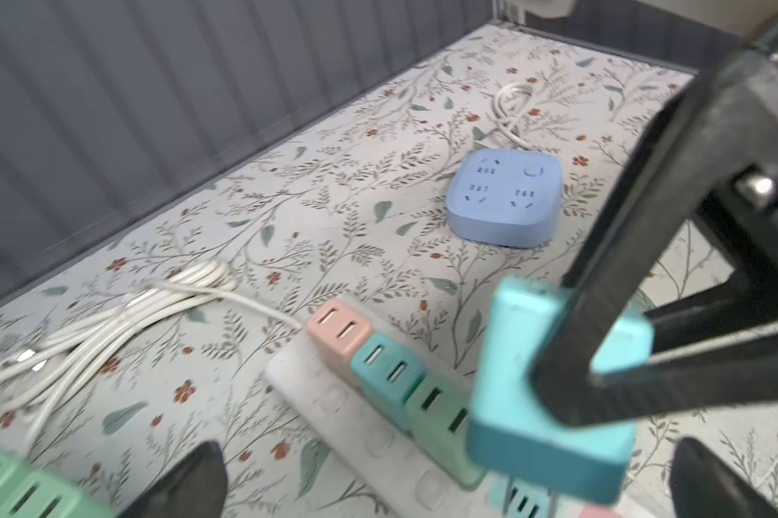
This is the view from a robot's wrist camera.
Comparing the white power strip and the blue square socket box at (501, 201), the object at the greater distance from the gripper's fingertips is the blue square socket box.
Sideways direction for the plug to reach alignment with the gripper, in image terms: left.
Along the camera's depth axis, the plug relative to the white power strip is closer.
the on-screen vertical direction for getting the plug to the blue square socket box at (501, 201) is up
